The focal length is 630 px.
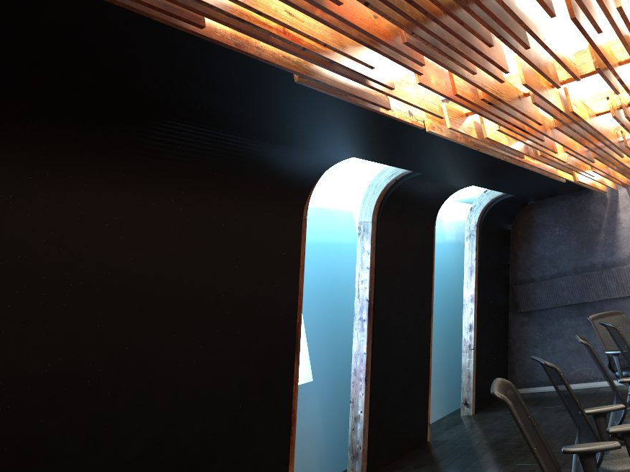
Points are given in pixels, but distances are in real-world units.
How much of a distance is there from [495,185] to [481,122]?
3297 mm

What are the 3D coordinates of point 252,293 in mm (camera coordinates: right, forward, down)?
(-523, 5372, 470)

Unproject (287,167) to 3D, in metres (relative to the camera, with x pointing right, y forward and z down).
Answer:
(-0.23, 5.34, -0.58)

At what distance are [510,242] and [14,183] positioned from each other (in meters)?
9.18

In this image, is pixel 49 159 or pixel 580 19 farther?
pixel 49 159

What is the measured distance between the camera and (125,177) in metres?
4.16

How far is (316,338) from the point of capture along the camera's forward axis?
307 inches

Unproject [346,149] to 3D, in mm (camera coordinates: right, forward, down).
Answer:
(271, 5330, -732)

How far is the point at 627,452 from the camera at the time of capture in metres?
4.20

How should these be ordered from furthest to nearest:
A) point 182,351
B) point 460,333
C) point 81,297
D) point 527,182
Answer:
1. point 460,333
2. point 527,182
3. point 182,351
4. point 81,297

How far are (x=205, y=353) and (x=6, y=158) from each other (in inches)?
85.3

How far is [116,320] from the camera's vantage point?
4233mm

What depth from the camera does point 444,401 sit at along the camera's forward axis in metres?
10.3

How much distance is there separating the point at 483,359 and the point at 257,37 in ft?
27.7

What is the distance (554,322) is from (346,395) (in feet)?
14.8

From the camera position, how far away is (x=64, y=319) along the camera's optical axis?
3.91 meters

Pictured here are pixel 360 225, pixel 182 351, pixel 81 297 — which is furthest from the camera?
pixel 360 225

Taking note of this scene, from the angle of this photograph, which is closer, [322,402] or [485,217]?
[322,402]

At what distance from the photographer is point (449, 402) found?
410 inches

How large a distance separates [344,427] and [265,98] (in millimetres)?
5151

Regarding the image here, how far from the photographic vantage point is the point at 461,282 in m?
12.0

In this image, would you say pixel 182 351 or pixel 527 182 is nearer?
pixel 182 351

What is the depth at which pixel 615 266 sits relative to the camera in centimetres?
1024
